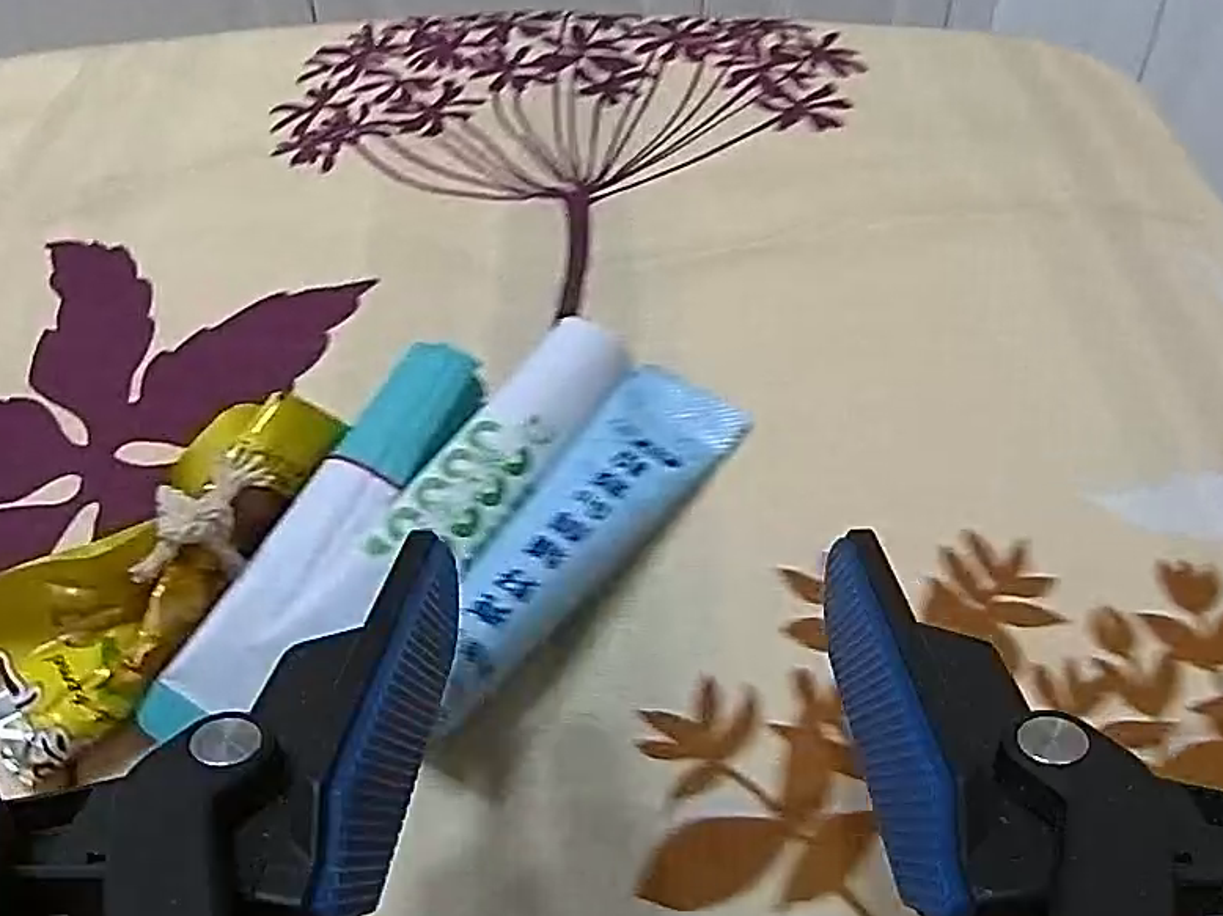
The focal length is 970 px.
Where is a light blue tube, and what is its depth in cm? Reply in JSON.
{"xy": [661, 432], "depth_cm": 17.4}
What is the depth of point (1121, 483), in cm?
17.0
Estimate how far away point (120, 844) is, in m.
0.060
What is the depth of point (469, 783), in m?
0.134
